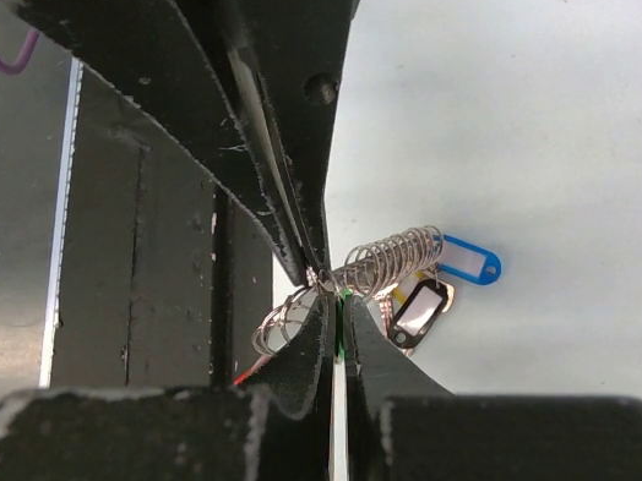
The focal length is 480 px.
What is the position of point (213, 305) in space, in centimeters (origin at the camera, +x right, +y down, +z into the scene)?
(-7.3, 4.5, 33.2)

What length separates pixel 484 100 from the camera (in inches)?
12.86

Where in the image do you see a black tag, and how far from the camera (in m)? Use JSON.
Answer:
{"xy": [419, 309], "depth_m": 0.301}

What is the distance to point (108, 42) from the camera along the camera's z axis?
82 mm

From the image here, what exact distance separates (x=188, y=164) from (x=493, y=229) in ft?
0.725

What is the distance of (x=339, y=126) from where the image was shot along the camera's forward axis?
345 mm

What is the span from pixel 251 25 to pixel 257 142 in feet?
0.114

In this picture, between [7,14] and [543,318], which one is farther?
[7,14]

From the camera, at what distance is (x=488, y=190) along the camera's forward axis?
312 mm

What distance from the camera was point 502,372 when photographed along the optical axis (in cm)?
28.4

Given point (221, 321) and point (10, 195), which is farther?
point (10, 195)

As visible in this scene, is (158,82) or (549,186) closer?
(158,82)

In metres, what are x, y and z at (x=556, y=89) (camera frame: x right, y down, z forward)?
(0.160, -0.103, 0.318)

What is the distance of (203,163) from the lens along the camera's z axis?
11.7 centimetres

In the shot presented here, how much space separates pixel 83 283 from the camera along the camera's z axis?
1.156 feet

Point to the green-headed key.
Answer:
(341, 337)

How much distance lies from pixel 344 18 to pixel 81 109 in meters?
0.365

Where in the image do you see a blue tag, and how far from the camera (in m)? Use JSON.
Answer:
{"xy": [471, 261], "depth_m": 0.302}

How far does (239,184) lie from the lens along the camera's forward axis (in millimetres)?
124

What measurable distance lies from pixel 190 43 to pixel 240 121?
2.5cm
